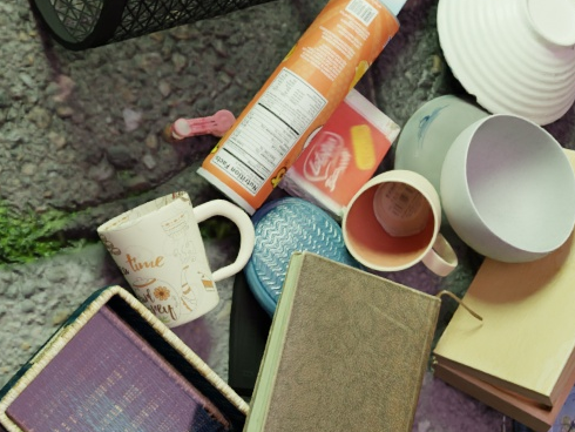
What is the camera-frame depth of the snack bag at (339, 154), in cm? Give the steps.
Opposite edges: (377, 108), (309, 201)
Physical size parallel to the image plane ≈ 10.8 cm
Size in the image = √((377 − 309)² + (201 − 108)²) = 115 px
Focal length ≈ 1080 px
Distance = focal length × physical size ÷ size in the image = 1080 × 10.8 ÷ 115 = 101.4 cm
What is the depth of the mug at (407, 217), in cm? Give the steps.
Opposite edges: (342, 223), (441, 223)
Physical size parallel to the image plane ≈ 9.0 cm
Size in the image = 441 − 342 = 99 px
Distance = focal length × physical size ÷ size in the image = 1080 × 9.0 ÷ 99 = 98.2 cm
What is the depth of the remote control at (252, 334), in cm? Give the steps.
Opposite edges: (245, 272), (235, 390)
Physical size parallel to the image plane ≈ 10.7 cm
Size in the image = √((245 − 235)² + (390 − 272)²) = 118 px
Distance = focal length × physical size ÷ size in the image = 1080 × 10.7 ÷ 118 = 97.9 cm
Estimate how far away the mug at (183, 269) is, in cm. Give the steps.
Opposite edges: (125, 280), (250, 218)
Physical size parallel to the image plane ≈ 11.8 cm
Size in the image = √((250 − 125)² + (280 − 218)²) = 140 px
Distance = focal length × physical size ÷ size in the image = 1080 × 11.8 ÷ 140 = 91.0 cm
